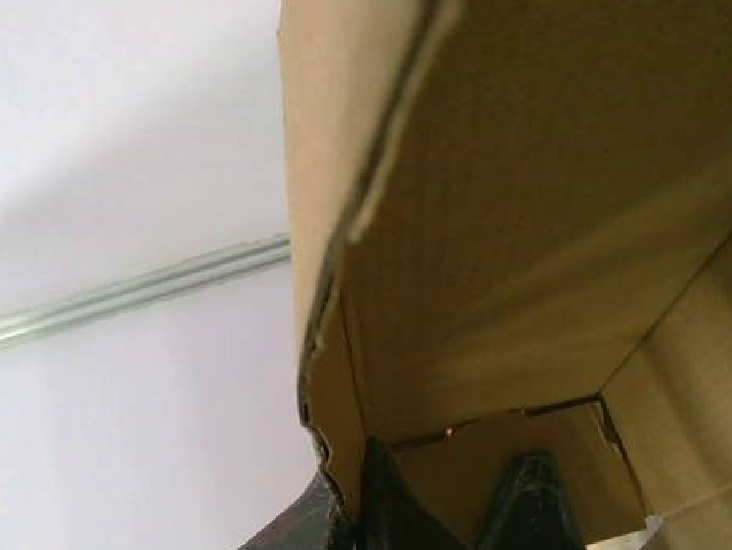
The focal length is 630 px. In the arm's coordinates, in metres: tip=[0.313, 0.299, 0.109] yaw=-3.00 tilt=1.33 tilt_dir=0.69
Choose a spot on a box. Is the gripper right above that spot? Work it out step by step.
Box: at (590, 208)
Where the gripper would land: (720, 353)
Gap right in the picture ≈ -0.033 m
Gap up in the picture ≈ 0.037 m
Picture right, in the arm's axes = (cos(yaw), sin(yaw)) = (cos(-3.00), sin(-3.00)) = (-0.990, -0.141)
Picture up, in the arm's axes = (-sin(yaw), cos(yaw)) = (0.141, -0.990)
Move = gap right · picture right + gap up · picture up = -0.033 · (-0.990, -0.141) + 0.037 · (0.141, -0.990) = (0.038, -0.032) m
New position = tip + move = (0.313, 0.299) + (0.038, -0.032) = (0.351, 0.267) m
Distance to move = √(0.038² + (-0.032)²) = 0.050 m
Lined up (within 0.02 m)? 0.050 ≥ 0.02, so no
